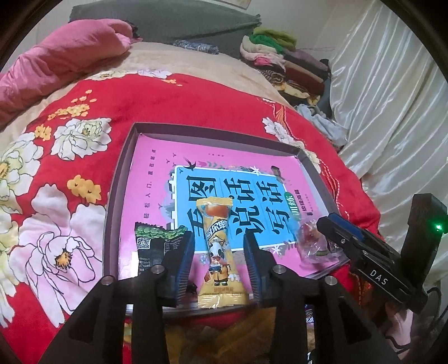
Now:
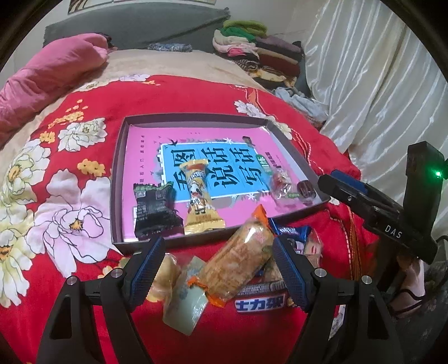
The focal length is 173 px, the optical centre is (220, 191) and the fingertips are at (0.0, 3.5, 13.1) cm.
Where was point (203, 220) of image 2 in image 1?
[222, 292]
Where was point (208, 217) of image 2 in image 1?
[229, 290]
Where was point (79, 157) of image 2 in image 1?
[71, 171]
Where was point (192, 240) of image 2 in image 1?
[207, 314]
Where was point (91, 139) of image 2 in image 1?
[90, 146]
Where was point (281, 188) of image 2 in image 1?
[312, 245]
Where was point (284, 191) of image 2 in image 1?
[314, 249]
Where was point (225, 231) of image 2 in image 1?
[248, 307]
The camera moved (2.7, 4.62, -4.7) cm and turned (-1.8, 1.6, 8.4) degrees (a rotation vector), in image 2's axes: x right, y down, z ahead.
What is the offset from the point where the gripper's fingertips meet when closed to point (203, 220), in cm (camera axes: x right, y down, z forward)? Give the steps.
In image 1: (222, 292)
Lens distortion: too large to triangulate
Estimated depth: about 16.9 cm
Right of the camera = (x - centre x) * depth / focal length = (203 - 220) * 16.9 / 173 = -1.7 cm
Down from the camera = (y - centre y) * depth / focal length = (220 - 191) * 16.9 / 173 = 2.8 cm
Offset = (right, down, depth) - fingertips = (-1.7, 2.8, 16.9) - (0.0, 3.5, 13.1) = (-1.7, -0.7, 3.8) cm
Between the fingers? no
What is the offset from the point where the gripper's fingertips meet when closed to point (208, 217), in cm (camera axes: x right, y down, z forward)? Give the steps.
In image 1: (229, 290)
Lens distortion: too large to triangulate
Estimated depth: about 16.9 cm
Right of the camera = (x - centre x) * depth / focal length = (208 - 220) * 16.9 / 173 = -1.2 cm
Down from the camera = (y - centre y) * depth / focal length = (217 - 191) * 16.9 / 173 = 2.5 cm
Offset = (right, down, depth) - fingertips = (-1.2, 2.5, 16.9) - (0.0, 3.5, 13.1) = (-1.2, -1.0, 3.8) cm
Between the fingers? no
